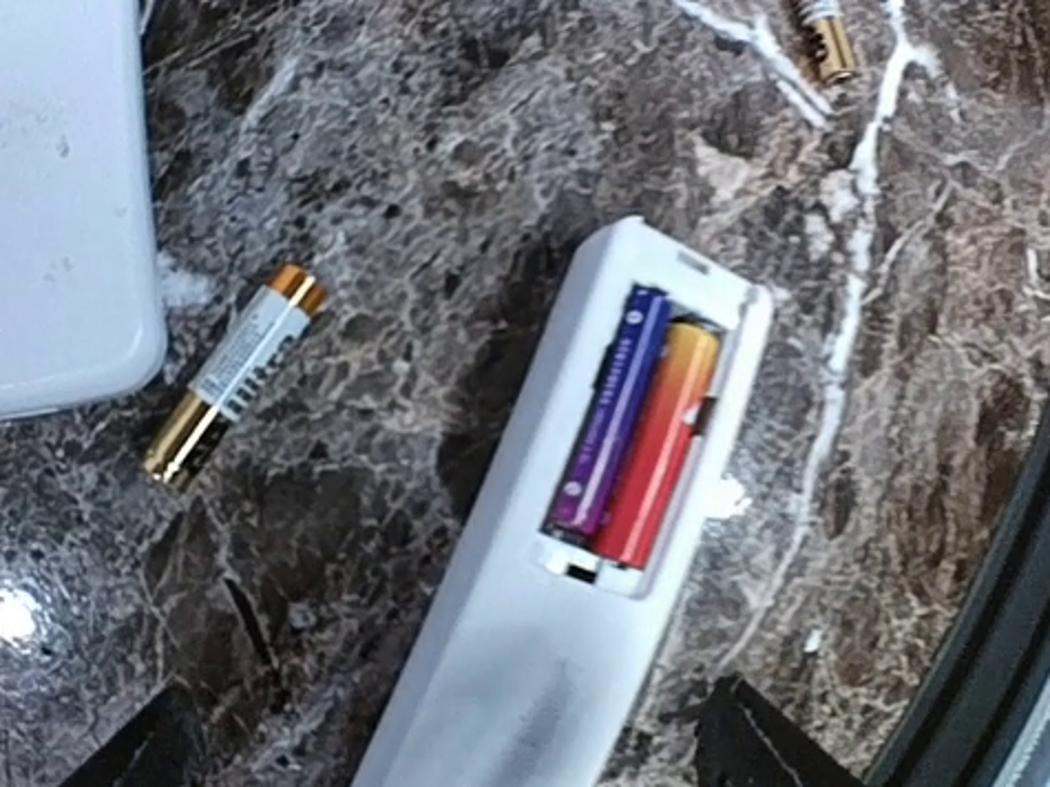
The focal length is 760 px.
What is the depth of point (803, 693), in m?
0.14
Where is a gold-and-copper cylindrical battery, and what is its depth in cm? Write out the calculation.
Location: (290, 299)
Endpoints: (156, 475), (308, 274)
Apparent size = √((308 − 156)² + (475 − 274)²) = 252 px
Physical size ≈ 4.2 cm
Depth = focal length × physical size ÷ apparent size = 760 × 4.2 ÷ 252 = 12.7 cm
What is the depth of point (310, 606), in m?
0.13
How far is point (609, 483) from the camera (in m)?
0.12
